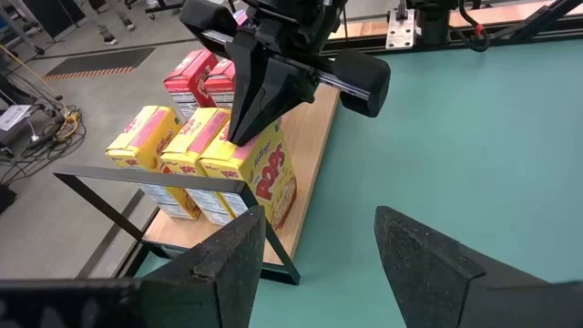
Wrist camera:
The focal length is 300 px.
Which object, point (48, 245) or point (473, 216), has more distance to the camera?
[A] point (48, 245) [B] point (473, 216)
[A]
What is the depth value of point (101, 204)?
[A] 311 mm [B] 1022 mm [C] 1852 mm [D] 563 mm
[A]
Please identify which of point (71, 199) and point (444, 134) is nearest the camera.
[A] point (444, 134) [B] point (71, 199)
[A]
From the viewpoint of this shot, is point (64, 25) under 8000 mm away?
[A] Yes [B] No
[A]
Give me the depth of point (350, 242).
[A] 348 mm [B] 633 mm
[A]
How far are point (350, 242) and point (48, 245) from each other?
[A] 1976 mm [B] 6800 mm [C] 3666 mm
[A]
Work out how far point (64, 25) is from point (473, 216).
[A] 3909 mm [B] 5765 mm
[B]
